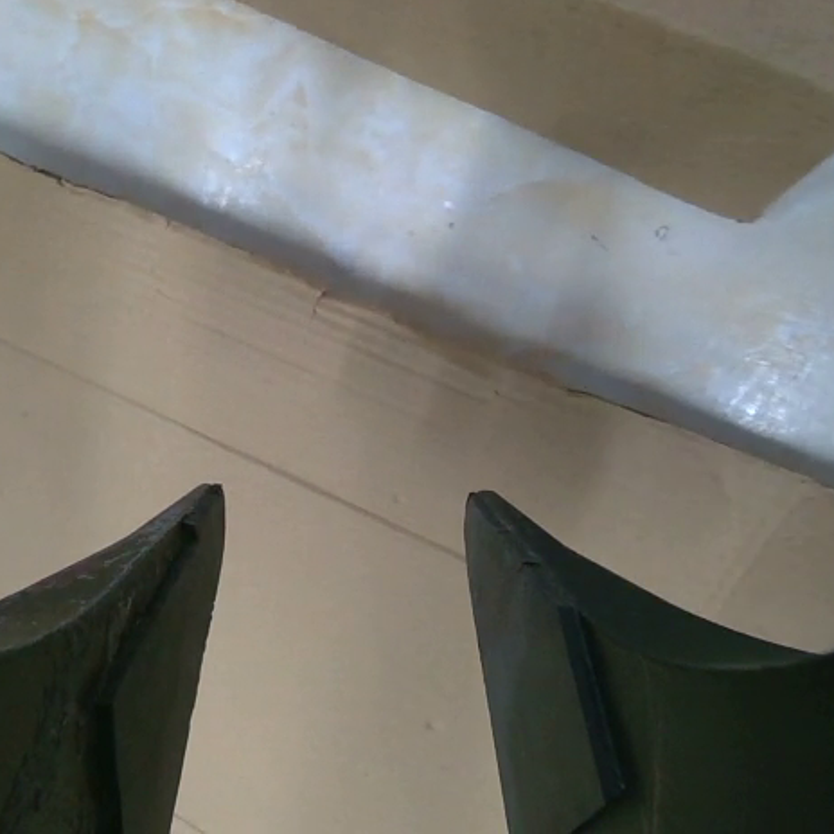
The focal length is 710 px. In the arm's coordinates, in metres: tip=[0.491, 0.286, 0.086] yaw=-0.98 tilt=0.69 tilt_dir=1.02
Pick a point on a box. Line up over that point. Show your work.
Box: pixel (707, 83)
Spot straight below the gripper: (395, 440)
Error right in the image ≈ 0.063 m
Error up in the image ≈ 0.081 m
Image right, in the arm's axes = (cos(yaw), sin(yaw)) = (cos(-0.98), sin(-0.98)) = (0.557, -0.830)
Image up, in the arm's axes = (-sin(yaw), cos(yaw)) = (0.830, 0.557)
Move = error right × image right + error up × image up = 0.063 × (0.557, -0.830) + 0.081 × (0.830, 0.557) = (0.102, -0.007) m
Goal = tip + move = (0.491, 0.286) + (0.102, -0.007) = (0.593, 0.279) m
Distance to move = √(0.102² + (-0.007)²) = 0.102 m
Lined up already (within 0.02 m)? 0.102 ≥ 0.02, so no
